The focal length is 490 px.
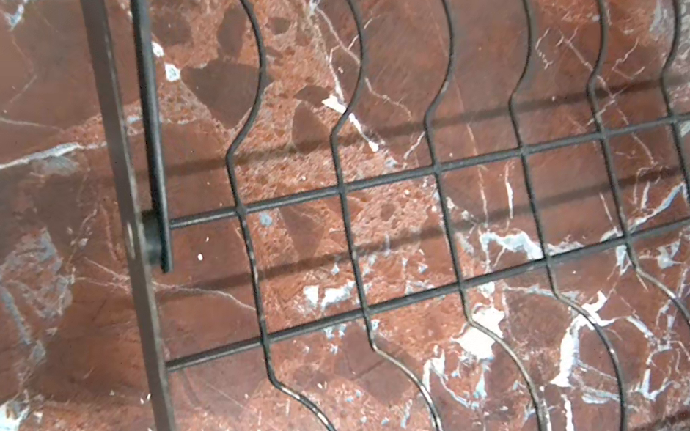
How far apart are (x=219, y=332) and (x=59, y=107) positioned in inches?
3.52

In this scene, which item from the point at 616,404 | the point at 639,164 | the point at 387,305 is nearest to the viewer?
the point at 387,305

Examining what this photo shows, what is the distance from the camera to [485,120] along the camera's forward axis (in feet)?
0.740

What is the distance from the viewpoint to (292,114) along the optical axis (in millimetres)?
186

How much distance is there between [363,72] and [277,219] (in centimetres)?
6.6

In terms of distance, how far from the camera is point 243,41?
0.181m

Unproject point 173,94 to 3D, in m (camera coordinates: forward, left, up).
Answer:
(0.166, 0.060, 0.040)

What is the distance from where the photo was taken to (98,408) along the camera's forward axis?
139mm

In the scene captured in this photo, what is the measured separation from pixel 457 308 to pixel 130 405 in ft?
0.414

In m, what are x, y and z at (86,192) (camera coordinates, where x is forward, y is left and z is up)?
(0.147, 0.085, 0.008)

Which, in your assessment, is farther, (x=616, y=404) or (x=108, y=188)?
(x=616, y=404)

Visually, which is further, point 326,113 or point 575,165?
point 575,165

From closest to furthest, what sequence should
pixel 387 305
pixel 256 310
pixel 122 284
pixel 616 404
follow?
pixel 122 284 → pixel 256 310 → pixel 387 305 → pixel 616 404

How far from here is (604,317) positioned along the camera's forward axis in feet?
0.780

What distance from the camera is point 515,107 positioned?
233mm

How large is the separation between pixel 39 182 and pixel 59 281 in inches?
1.22

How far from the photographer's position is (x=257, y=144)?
178mm

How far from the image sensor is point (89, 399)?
5.45 inches

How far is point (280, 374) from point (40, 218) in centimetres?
9.5

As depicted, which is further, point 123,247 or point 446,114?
point 446,114

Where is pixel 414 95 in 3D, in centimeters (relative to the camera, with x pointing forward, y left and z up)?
(21.2, -2.4, 4.4)

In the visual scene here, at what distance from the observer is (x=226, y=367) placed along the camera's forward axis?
0.528ft

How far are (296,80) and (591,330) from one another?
153 mm
